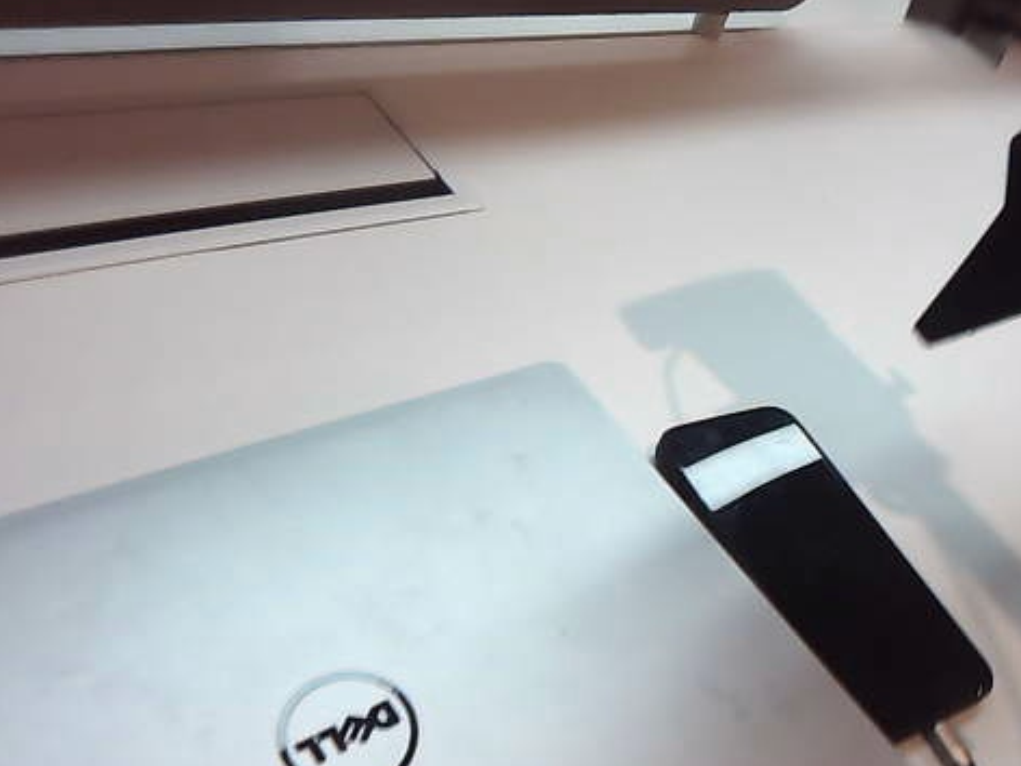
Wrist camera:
<question>With only the camera's flash lighting them and equally reflective surfaces, which should I tell someone will look brighter, the phone or the silver laptop?</question>
<answer>the silver laptop</answer>
<question>Starting at the Dell logo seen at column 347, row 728 in the picture, which horizontal direction leads away from the phone, right or left?</question>
<answer>left</answer>
<question>If the image is covered over from the top downward, is the phone hidden before the silver laptop?</question>
<answer>yes</answer>
<question>Suppose the lens faces north horizontally: is the Dell logo more to the east or west of the image centre?</question>
<answer>west</answer>
<question>Tap the silver laptop on its left side, camera view. Does the silver laptop end up closer or farther, relative to the phone?</question>
<answer>closer</answer>
